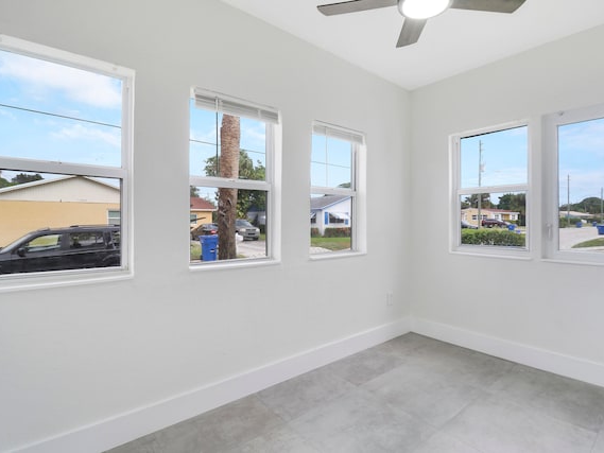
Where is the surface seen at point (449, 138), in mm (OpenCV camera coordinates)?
(1564, -932, 3312)

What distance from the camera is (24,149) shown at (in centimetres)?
169

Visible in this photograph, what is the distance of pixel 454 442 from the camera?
1780 millimetres

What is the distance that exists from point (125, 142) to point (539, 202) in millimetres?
3189

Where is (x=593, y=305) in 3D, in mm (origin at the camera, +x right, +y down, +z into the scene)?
(2273, 611, 2385)

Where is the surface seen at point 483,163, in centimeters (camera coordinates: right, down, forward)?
(183, -63, 314)

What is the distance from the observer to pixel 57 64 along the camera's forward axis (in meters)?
1.78

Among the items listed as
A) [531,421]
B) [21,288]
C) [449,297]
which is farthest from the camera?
[449,297]

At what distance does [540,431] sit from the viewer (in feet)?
6.10

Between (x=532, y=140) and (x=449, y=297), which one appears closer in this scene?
(x=532, y=140)

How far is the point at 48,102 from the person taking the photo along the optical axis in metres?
1.75

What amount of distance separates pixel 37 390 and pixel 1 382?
151mm

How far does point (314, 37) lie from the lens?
8.55 ft

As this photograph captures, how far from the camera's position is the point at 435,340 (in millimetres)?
3359

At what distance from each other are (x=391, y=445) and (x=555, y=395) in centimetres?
141

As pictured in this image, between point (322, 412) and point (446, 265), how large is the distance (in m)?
2.03

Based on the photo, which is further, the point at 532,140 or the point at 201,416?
the point at 532,140

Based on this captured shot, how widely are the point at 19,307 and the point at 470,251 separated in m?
3.49

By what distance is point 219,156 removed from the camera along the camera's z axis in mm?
2337

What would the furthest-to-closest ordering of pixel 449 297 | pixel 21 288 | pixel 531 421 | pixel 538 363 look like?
pixel 449 297
pixel 538 363
pixel 531 421
pixel 21 288

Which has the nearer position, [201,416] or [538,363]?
[201,416]

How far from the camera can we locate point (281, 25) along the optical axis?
97.1 inches

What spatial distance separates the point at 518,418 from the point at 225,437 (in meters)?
1.83
